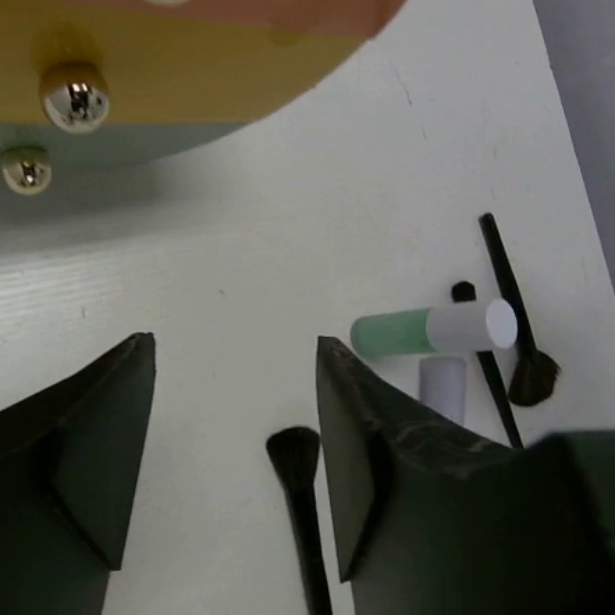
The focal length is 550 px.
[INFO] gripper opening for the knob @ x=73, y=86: 2.1 cm
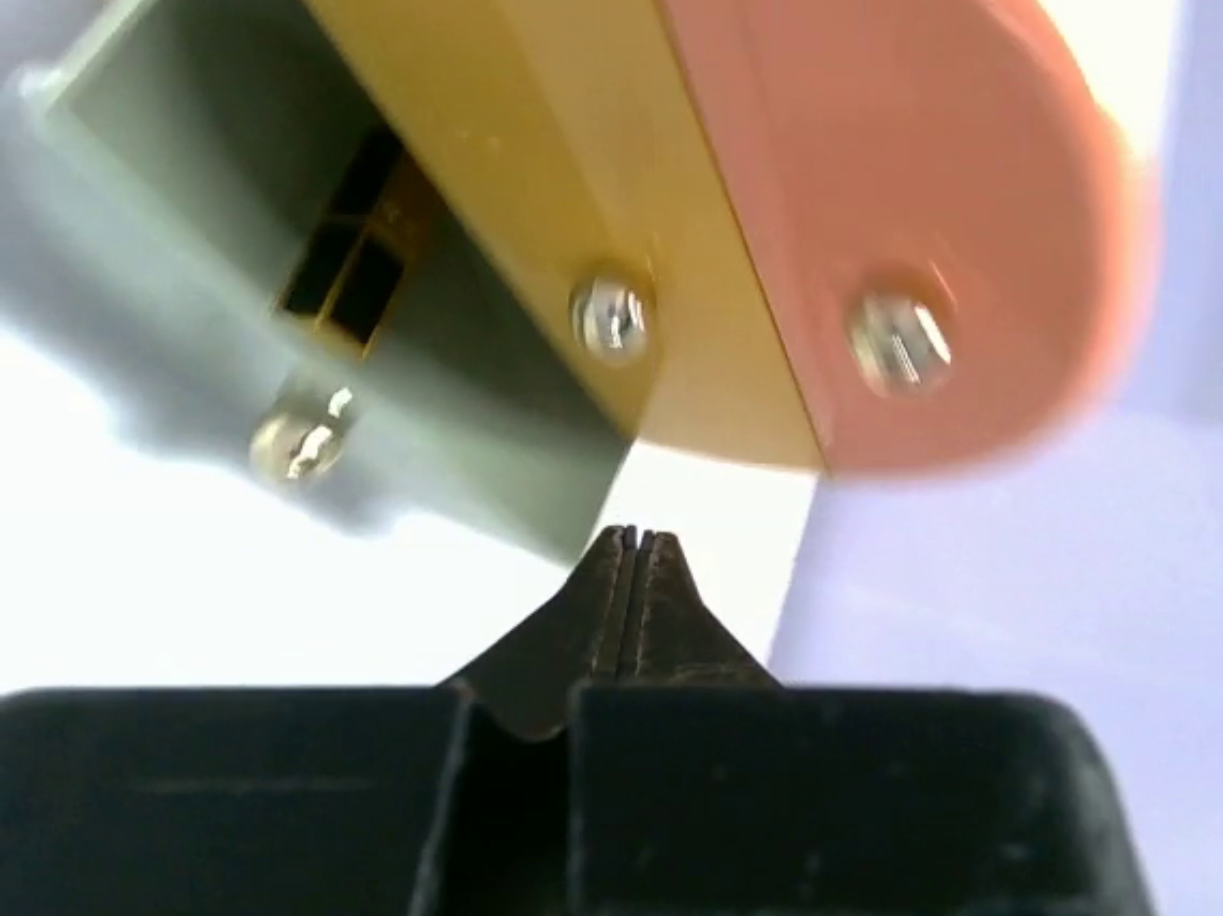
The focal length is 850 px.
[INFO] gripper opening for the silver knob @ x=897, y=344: 2.0 cm
